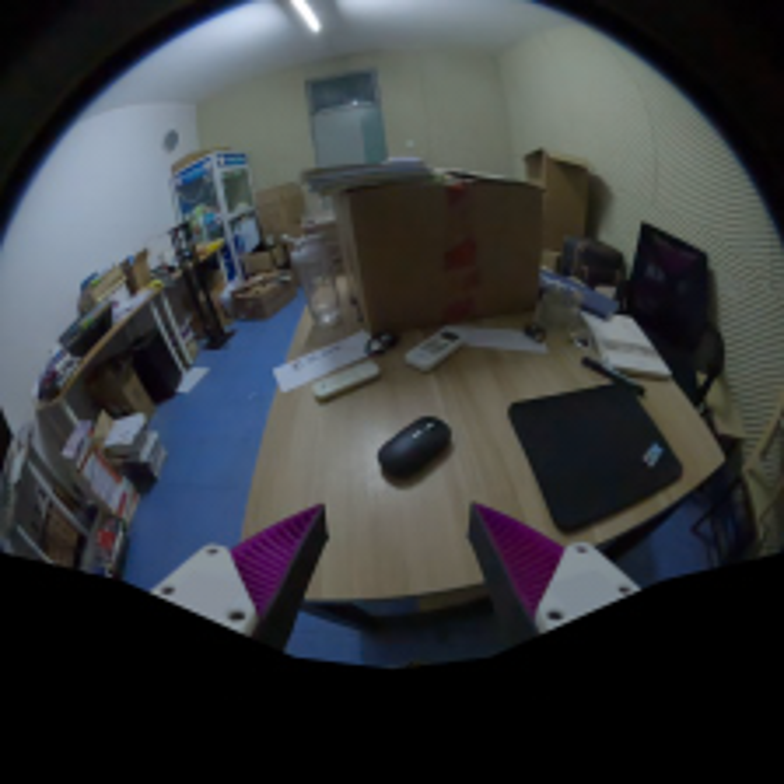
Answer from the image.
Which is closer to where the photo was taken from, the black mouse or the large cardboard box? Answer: The black mouse.
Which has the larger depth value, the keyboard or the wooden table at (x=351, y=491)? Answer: The keyboard.
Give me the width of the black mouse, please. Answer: 2.2 inches.
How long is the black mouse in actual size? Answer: 4.0 inches.
